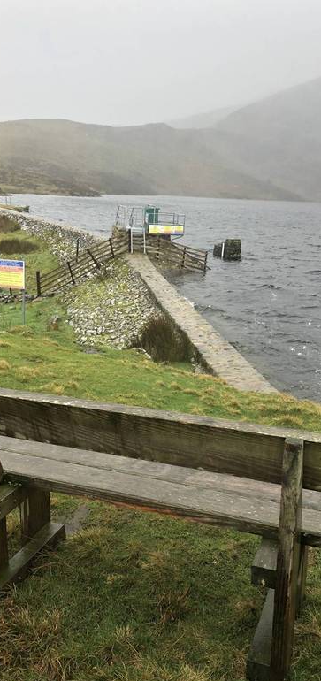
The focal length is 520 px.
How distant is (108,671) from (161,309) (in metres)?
16.5

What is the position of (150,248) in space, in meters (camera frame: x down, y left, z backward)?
(-5.80, 0.61, -32.74)

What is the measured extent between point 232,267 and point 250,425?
41183 millimetres

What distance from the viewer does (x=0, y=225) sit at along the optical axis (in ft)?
140

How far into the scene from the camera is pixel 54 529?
12.9 feet

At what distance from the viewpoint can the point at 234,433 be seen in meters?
2.50

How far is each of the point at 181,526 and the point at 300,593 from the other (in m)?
1.44

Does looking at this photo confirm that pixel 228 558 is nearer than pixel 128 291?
Yes

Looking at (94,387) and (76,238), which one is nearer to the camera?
(94,387)

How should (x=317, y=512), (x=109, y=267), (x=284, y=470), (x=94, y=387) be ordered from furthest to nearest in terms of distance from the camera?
(x=109, y=267), (x=94, y=387), (x=317, y=512), (x=284, y=470)

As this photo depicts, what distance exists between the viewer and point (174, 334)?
52.3ft

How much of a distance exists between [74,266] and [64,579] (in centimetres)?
2314

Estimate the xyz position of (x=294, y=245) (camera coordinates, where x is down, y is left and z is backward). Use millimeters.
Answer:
(-12340, -17324, -67826)

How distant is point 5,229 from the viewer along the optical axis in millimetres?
41560

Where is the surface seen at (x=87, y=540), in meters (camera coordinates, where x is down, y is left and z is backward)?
(1.57, 0.57, -4.07)

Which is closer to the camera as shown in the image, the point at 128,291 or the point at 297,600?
the point at 297,600

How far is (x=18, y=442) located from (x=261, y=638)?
86.1 inches

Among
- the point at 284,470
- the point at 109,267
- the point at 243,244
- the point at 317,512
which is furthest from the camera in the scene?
the point at 243,244

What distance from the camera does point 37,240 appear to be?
3613cm

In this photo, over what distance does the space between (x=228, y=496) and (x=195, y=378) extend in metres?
8.24

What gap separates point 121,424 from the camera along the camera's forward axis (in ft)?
8.98

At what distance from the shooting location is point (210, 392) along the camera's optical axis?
977cm

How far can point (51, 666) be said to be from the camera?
275cm
